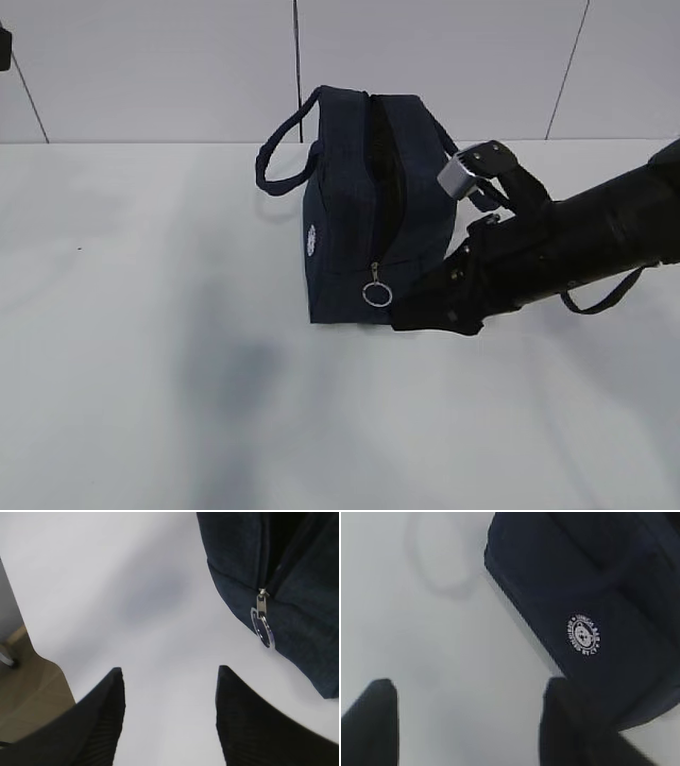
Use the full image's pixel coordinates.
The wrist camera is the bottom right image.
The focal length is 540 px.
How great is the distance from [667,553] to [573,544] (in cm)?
8.0

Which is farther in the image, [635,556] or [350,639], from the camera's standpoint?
[350,639]

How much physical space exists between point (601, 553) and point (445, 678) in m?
0.181

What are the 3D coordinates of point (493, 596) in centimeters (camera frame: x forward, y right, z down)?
(53.8, -1.7, -4.2)

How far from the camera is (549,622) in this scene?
0.477 m

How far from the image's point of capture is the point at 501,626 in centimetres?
52.0

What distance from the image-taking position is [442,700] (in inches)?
18.57

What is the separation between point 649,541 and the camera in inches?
13.92

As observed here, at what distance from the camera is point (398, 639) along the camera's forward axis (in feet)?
1.629

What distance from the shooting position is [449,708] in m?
0.469

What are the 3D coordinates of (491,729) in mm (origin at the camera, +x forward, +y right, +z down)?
(464, -17, 75)

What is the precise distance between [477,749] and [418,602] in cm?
15.5

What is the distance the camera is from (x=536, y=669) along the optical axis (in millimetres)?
501

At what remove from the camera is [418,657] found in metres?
0.490

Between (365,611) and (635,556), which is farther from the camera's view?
(365,611)

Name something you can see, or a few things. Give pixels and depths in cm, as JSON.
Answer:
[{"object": "bag", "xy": [646, 548], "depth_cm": 35.7}]

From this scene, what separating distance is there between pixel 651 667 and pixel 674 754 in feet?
0.346

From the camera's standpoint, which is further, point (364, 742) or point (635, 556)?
point (635, 556)
